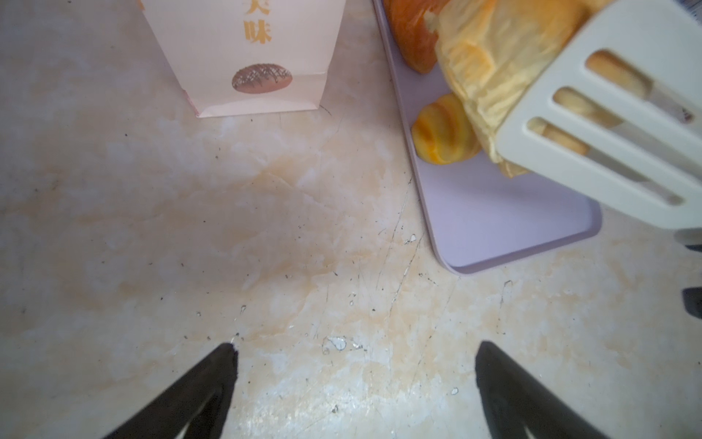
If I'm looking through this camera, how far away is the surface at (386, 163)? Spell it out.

Two hundred sixty-four millimetres.

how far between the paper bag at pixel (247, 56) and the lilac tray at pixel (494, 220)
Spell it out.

Two hundred eighty-four millimetres.

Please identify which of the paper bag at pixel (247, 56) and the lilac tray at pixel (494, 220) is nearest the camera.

The paper bag.

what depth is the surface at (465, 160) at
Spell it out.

Two hundred sixty-nine millimetres.

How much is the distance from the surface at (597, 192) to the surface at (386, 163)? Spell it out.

One hundred eighty-one millimetres.

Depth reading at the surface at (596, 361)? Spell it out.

Two hundred ninety-seven millimetres.

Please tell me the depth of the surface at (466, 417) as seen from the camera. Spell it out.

Two hundred thirty-seven millimetres.

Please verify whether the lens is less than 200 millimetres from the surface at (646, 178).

Yep.

